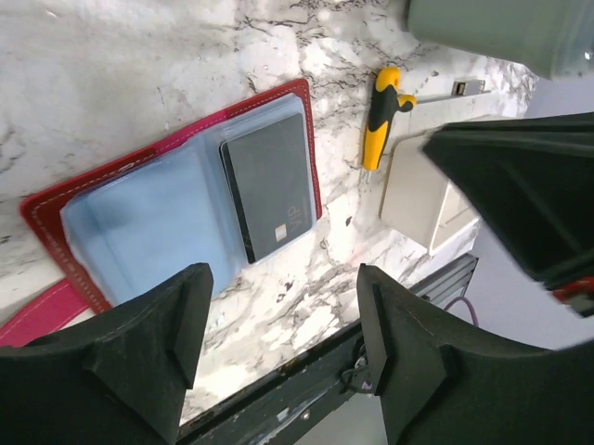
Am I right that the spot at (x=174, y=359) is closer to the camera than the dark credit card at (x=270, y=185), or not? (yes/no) Yes.
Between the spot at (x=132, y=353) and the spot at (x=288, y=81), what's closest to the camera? The spot at (x=132, y=353).
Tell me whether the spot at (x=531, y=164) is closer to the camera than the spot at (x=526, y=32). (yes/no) Yes.
